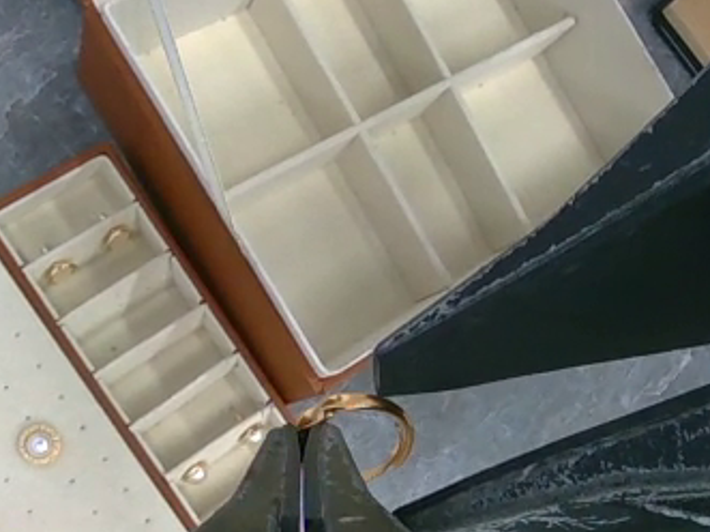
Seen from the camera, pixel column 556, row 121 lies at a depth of 45.2 cm.
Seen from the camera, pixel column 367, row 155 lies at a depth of 37.3 cm.
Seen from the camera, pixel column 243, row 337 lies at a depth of 35.1 cm.
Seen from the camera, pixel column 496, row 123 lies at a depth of 43.9 cm.
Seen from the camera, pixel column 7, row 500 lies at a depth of 29.8 cm.
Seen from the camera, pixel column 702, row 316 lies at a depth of 15.1 cm.
